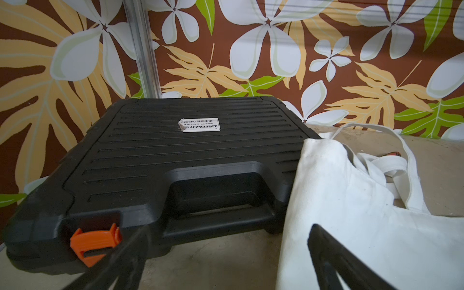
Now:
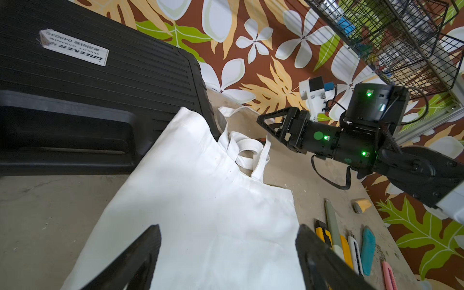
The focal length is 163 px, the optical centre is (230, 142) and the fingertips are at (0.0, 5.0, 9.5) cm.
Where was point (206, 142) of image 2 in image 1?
[348, 170]
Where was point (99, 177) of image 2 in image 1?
[238, 235]
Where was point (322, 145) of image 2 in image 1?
out of view
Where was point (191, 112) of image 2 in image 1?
[320, 140]
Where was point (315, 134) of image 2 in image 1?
out of view
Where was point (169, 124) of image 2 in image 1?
[301, 160]
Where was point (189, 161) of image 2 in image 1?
[339, 198]
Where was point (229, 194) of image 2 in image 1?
[390, 238]
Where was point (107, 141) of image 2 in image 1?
[238, 196]
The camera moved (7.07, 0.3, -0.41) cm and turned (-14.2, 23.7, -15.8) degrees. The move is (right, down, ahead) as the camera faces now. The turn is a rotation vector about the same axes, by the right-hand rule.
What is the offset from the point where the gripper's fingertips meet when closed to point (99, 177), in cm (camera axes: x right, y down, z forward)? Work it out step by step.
In image 1: (238, 235)
Lens distortion: small
Without the rotation = (238, 235) rotated by (14.2, -23.7, 15.8) degrees = (150, 183)
Shift in x = 150 - 99 = 51 px
Pixels from centre = 150 - 230 = -80 px
Depth = (focal length * move right - pixels from centre * move ahead) / shift = (163 * 7.07 - (-80) * (-0.41)) / 51 = (1152.41 - 32.8) / 51 = 1119.61 / 51 = 22.0 cm
Right of the camera ~ -17.8 cm
Down from the camera ~ 4.4 cm
Offset = (right, down, depth) - fingertips = (-17.8, 4.4, 22.0) - (0.0, 5.0, 9.5) = (-17.8, -0.6, 12.5) cm
Is that point where the fingertips would close? no
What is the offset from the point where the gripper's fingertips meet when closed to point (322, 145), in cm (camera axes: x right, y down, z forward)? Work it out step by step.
In image 1: out of view, so can't triangulate
Estimated depth ~ 28.5 cm
Right of the camera = (x - centre x) * depth / focal length = (322 - 230) * 28.5 / 163 = 16.1 cm
Down from the camera = (y - centre y) * depth / focal length = (145 - 142) * 28.5 / 163 = 0.5 cm
Offset = (right, down, depth) - fingertips = (16.1, 0.5, 28.5) - (0.0, 5.0, 9.5) = (16.1, -4.5, 19.0) cm
Is that point where the fingertips would close? no
